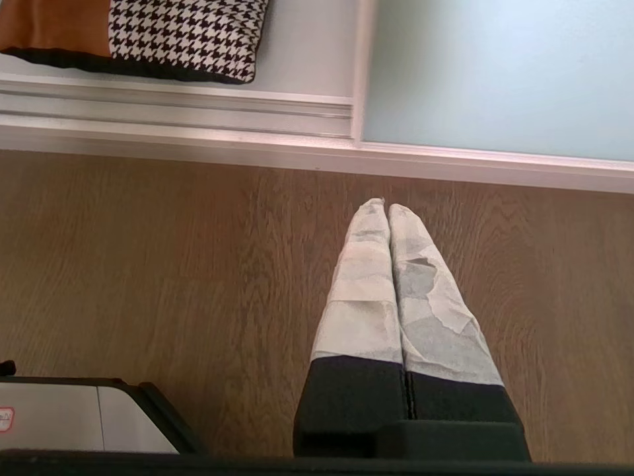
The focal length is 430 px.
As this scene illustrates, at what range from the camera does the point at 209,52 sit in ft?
2.298

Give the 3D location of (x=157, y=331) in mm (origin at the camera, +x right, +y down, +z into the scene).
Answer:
(-263, 156, 729)

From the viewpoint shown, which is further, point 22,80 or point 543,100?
point 22,80

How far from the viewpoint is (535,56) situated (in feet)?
1.721

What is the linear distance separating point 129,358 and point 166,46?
50.9 centimetres

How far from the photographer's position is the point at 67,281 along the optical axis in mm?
759

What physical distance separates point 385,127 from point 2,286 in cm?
70.1

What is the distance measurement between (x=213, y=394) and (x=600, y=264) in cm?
72.4

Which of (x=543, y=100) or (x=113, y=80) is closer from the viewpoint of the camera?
(x=543, y=100)

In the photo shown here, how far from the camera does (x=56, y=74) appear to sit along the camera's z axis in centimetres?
81.4

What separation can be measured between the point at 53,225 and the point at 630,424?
1.058m

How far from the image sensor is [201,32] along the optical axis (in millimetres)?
697

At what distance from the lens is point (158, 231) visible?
78.9cm

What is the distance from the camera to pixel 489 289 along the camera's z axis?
74.2 cm

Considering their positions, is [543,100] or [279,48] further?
[279,48]

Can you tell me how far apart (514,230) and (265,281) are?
1.538 feet

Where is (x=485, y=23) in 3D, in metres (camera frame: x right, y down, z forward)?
(0.198, -0.250, 0.484)

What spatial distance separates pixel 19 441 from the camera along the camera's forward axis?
44.4 cm

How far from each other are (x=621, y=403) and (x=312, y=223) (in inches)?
24.31

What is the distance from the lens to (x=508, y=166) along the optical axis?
0.760 meters

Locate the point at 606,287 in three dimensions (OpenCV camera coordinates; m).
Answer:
(0.533, 0.091, 0.744)
